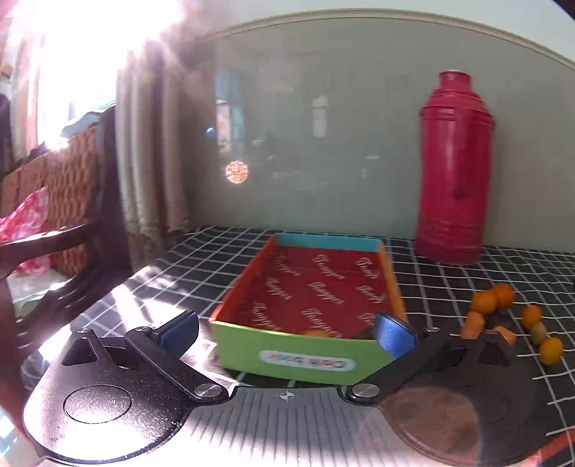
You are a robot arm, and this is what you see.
The point at (173,374) and the box at (306,345) sit about 15.0 centimeters from each other.
The point at (169,234) and the point at (130,351) sit about 63.1 centimeters from each other.
The point at (496,110) and the point at (165,368) sit about 70.8 centimeters from each other.
The point at (354,279) and the point at (375,153) sit about 30.8 centimeters from each other.
From the viewpoint of this photo, the point at (165,368) is 6.7 centimeters away.
